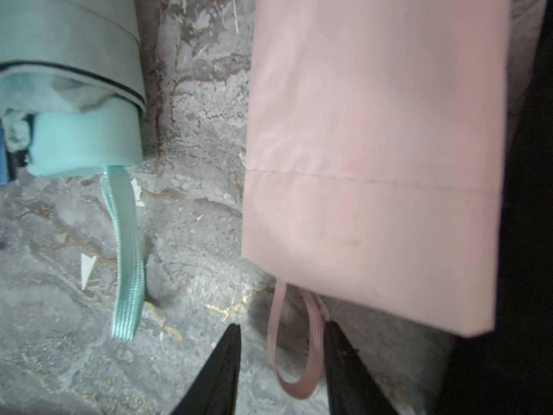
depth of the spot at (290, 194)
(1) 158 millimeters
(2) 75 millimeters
2

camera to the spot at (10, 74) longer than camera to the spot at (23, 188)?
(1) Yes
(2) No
2

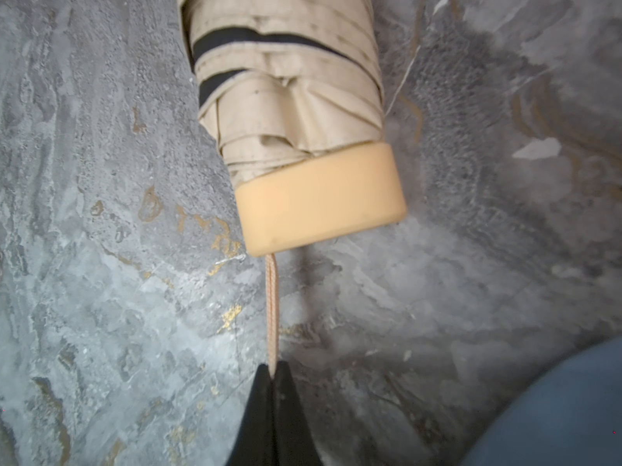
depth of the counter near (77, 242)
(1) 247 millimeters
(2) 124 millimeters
2

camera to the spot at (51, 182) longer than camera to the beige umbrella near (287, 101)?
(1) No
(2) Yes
2

